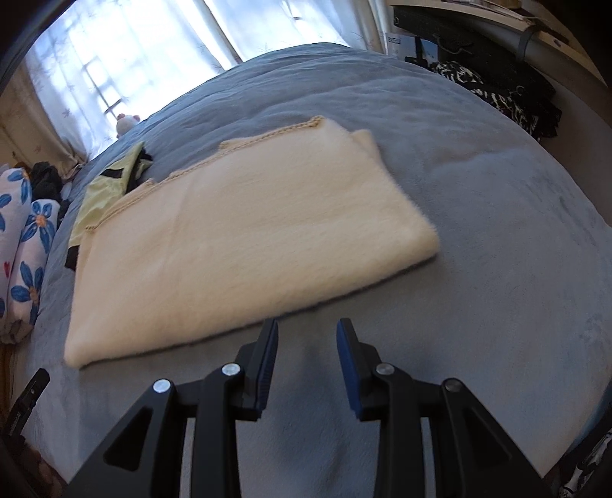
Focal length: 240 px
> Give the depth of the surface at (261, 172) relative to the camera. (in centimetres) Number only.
27.1
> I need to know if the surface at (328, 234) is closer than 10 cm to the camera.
no
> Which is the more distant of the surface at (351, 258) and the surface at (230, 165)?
surface at (230, 165)
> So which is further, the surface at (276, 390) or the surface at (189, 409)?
surface at (276, 390)
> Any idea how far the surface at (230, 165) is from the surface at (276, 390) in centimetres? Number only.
28.1
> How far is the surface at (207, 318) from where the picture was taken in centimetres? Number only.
18.7
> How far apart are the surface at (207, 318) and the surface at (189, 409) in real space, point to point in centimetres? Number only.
13.3
